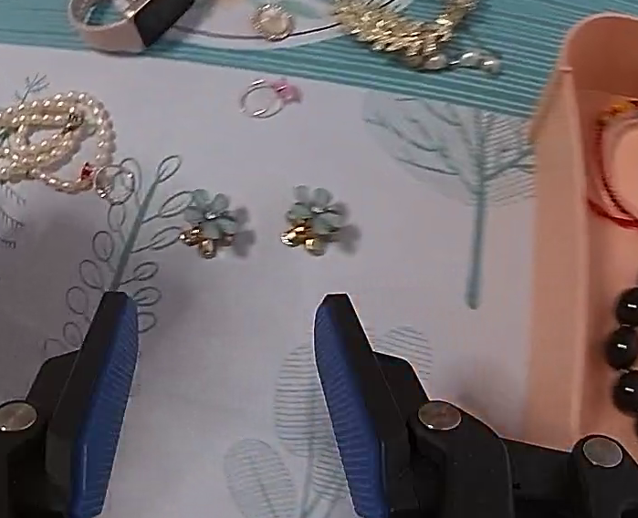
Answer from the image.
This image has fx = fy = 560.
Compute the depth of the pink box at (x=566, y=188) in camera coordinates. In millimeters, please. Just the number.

174

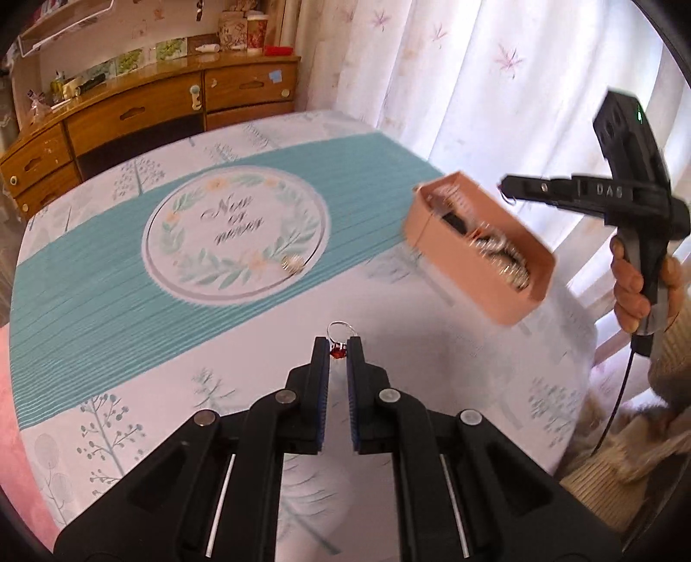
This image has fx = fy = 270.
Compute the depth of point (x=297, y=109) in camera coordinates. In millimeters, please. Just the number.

873

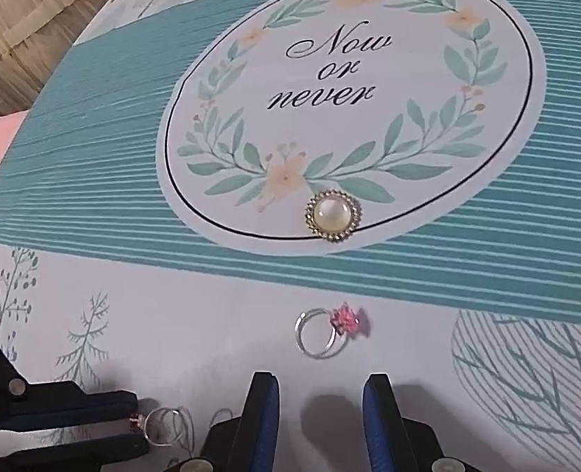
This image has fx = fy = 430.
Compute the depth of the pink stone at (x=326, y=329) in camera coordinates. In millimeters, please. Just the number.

143

